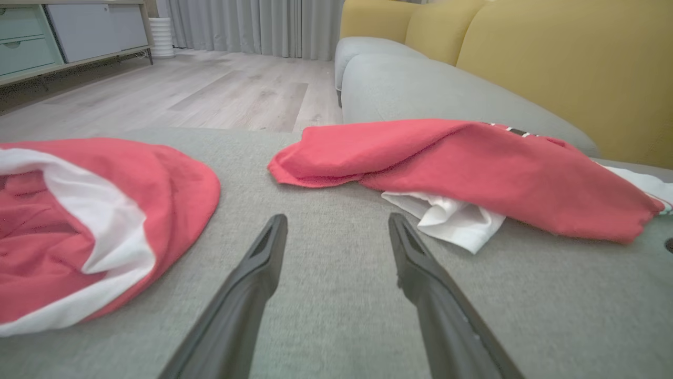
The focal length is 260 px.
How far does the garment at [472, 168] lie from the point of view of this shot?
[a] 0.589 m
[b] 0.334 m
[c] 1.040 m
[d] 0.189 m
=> d
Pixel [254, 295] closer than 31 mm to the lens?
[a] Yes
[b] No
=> b
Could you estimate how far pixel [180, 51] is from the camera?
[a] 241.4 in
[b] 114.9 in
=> b
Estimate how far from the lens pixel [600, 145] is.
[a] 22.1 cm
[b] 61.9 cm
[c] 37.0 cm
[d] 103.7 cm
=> b
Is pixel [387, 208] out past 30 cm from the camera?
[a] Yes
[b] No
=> b
